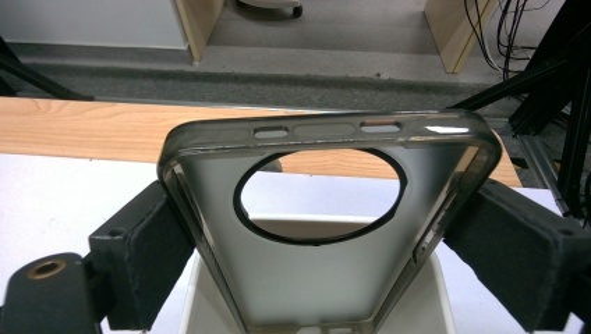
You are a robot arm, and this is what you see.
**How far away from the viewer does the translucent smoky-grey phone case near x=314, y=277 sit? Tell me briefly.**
The translucent smoky-grey phone case near x=314, y=277 lies at roughly 0.110m from the camera.

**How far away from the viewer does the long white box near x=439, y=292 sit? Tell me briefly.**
The long white box near x=439, y=292 lies at roughly 0.110m from the camera.

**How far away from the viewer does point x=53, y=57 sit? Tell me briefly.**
Point x=53, y=57 lies at roughly 1.423m from the camera.

